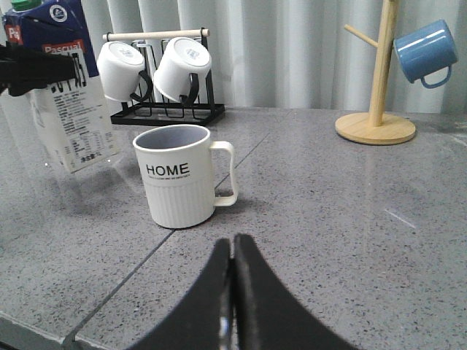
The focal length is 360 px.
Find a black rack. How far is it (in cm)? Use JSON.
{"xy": [164, 113], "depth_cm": 79.4}
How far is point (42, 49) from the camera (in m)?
0.376
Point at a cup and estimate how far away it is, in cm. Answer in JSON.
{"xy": [178, 178], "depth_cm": 36.8}
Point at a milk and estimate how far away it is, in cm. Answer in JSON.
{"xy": [66, 124], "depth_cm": 42.3}
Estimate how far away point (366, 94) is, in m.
0.710
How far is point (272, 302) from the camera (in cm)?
7.6
